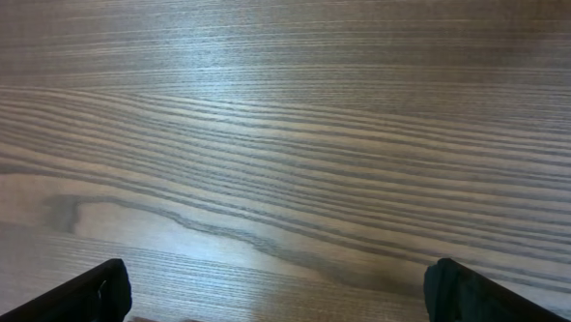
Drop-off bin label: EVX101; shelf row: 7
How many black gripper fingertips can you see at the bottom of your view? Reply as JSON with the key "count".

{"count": 2}

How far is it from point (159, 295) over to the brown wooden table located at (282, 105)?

I'd say 23.0 centimeters.

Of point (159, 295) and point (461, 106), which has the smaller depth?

Point (461, 106) is closer.

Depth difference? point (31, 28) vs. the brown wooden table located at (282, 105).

5.3 centimeters more distance.

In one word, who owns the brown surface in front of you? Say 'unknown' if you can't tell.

Unknown

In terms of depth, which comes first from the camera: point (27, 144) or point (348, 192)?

Point (348, 192) is nearer.

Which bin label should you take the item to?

The item should go to the bin labelled EVX101.

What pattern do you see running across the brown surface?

Wavy, streaky wood grain

